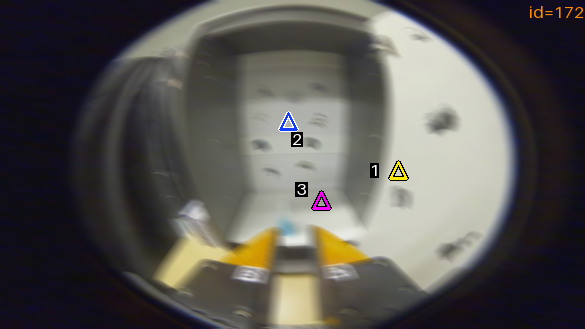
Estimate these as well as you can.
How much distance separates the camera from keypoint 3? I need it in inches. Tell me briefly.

The camera's distance to keypoint 3 comes out to 19.5 in.

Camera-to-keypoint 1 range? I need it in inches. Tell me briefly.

Keypoint 1 lies at roughly 8.2 in from the camera.

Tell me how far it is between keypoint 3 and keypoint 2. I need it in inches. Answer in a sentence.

In the real scene, keypoint 3 and keypoint 2 are separated by 12.8 in, point to point.

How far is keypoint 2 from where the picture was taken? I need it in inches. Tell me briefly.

Along the camera's viewing axis, keypoint 2 is 18.8 in out.

